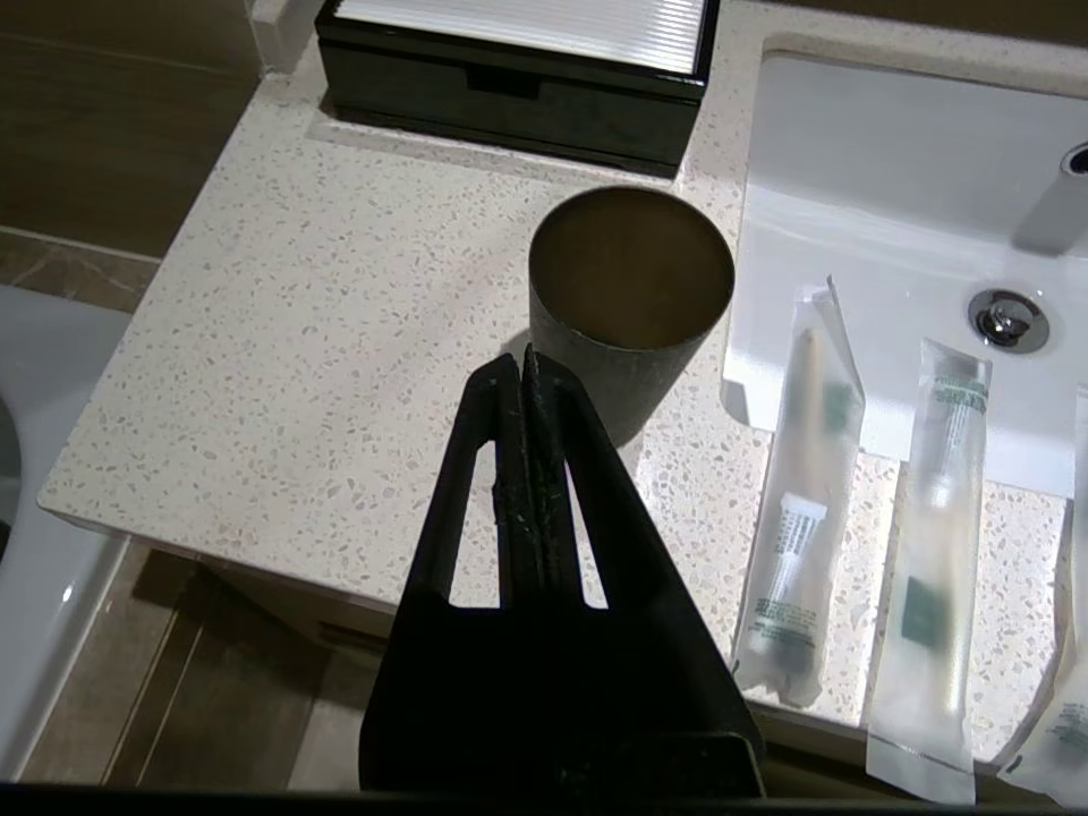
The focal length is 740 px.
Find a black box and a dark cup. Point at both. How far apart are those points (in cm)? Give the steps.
Black box: pixel (583, 109), depth: about 42.0 cm
Dark cup: pixel (634, 275), depth: about 31.5 cm
Difference in the image plane: about 11.6 cm
Depth difference = 42.0 - 31.5 = 10.5 cm
Straight-line distance = sqrt(difference in the image plane^2 + depth difference^2) = sqrt(11.6^2 + 10.5^2) = 15.6 cm
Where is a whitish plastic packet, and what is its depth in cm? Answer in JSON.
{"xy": [1062, 766], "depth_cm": 28.5}
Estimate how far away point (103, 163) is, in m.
0.642
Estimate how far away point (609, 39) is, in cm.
40.2
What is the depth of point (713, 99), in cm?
47.7
